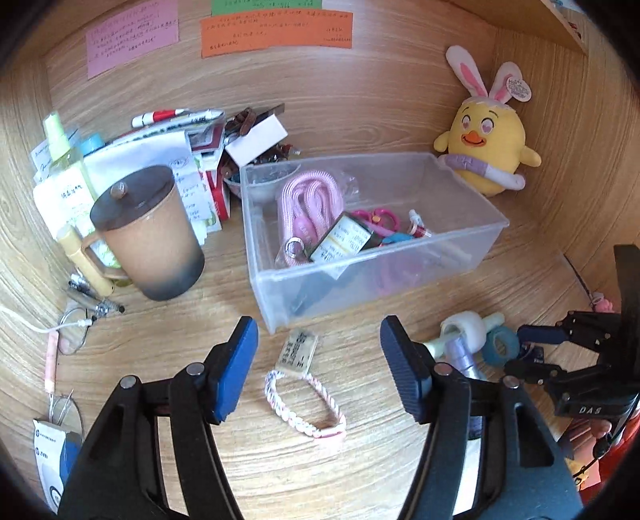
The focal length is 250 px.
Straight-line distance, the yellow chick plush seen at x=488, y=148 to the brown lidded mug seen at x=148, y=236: 45.3 centimetres.
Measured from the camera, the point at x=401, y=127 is 37.6 centimetres away.
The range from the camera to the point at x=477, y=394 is 6.2 centimetres.
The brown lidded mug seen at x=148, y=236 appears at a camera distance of 16.3 centimetres.
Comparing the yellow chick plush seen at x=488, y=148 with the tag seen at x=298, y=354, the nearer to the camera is the tag.
